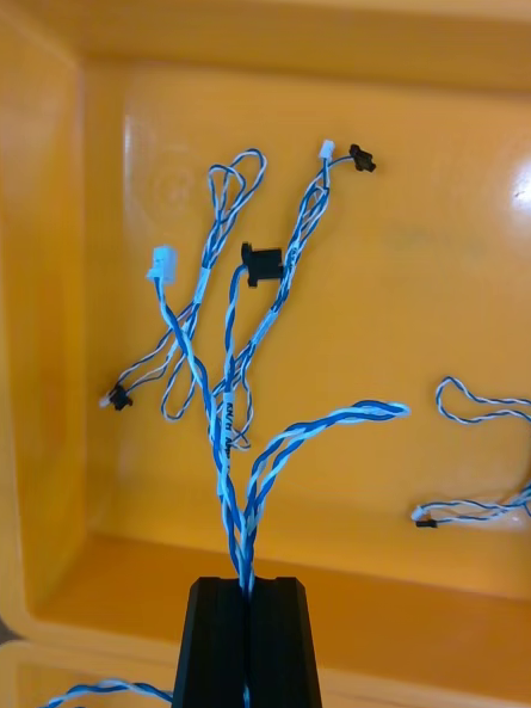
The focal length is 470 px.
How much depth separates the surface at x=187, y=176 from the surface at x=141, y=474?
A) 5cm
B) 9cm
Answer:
A
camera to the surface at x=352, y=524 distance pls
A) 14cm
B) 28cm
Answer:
B
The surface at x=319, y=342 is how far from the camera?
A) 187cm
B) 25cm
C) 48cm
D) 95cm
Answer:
B
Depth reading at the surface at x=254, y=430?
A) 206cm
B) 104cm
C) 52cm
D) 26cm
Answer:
D
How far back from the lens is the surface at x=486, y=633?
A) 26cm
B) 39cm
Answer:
A
